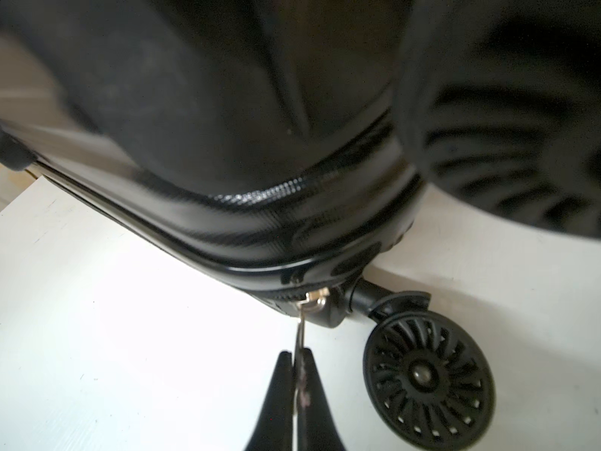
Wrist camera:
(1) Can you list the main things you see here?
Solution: shiny black case-like object, black slotted wheels, dark gripper tips, white surface
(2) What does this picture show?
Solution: A close-up of dark gripper tips near the edge of a shiny black object with slotted wheels, resting against a white surface.
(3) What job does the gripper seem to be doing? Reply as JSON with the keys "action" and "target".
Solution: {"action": "reaching toward or gripping", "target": "small shiny part at the edge of the black wheeled object"}
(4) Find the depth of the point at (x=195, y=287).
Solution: 0.225 metres
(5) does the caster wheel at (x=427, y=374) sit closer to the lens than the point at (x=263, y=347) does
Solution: Yes
